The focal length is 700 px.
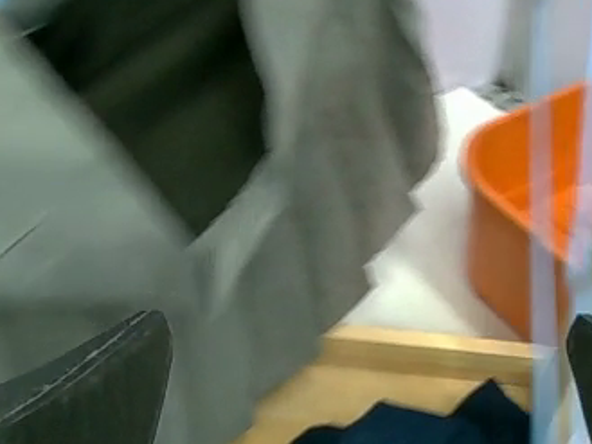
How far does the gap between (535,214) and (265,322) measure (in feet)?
1.31

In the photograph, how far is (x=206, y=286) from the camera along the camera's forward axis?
29.2 centimetres

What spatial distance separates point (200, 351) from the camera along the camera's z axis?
0.46 m

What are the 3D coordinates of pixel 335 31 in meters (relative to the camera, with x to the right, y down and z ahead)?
(0.027, -0.124, 0.461)

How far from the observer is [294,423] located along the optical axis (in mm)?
633

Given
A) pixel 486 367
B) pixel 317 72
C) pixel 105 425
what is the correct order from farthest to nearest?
1. pixel 486 367
2. pixel 317 72
3. pixel 105 425

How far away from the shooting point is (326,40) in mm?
458

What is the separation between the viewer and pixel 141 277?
0.928 feet

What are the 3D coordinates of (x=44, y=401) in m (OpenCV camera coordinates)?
(-0.034, 0.025, 0.100)

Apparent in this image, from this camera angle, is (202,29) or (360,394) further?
(360,394)

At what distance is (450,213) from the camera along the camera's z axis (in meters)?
0.82

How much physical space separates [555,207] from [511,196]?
77 millimetres

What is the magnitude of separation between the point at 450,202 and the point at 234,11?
525 millimetres

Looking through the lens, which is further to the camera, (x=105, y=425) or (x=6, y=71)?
(x=6, y=71)

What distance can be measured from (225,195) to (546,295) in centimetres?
37.0

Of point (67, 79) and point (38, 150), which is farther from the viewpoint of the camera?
point (67, 79)

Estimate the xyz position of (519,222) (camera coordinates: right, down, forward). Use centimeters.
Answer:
(18.7, 0.0, 57.1)

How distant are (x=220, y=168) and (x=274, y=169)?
0.04m

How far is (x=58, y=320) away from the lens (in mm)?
341

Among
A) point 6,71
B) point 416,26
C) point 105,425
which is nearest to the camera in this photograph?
point 105,425

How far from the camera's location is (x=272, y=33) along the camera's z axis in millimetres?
328

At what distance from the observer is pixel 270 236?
0.48 metres

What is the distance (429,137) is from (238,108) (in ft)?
0.93
